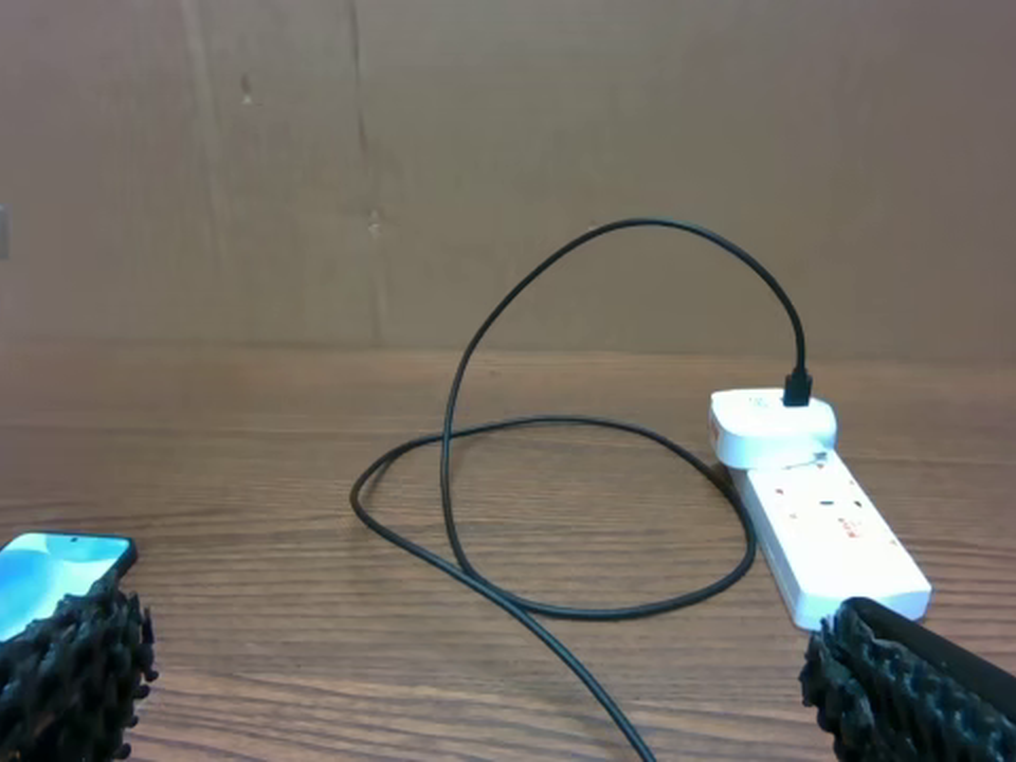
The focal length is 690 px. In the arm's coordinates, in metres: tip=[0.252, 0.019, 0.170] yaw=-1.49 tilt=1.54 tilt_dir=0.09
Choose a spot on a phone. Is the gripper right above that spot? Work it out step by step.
Phone: at (49, 564)
Going straight down, the gripper lands: below the picture
Offset right in the picture ≈ -0.248 m
Offset up in the picture ≈ 0.212 m
Picture right, in the arm's axes = (cos(yaw), sin(yaw)) = (cos(-1.49), sin(-1.49)) = (0.081, -0.997)
Picture up, in the arm's axes = (-sin(yaw), cos(yaw)) = (0.997, 0.081)
Move = offset right × picture right + offset up × picture up = -0.248 × (0.081, -0.997) + 0.212 × (0.997, 0.081) = (0.191, 0.264) m
New position = tip + move = (0.252, 0.019) + (0.191, 0.264) = (0.443, 0.283) m
Length of the move = √(0.191² + 0.264²) = 0.326 m
Lined up (within 0.02 m)? 0.326 ≥ 0.02, so no
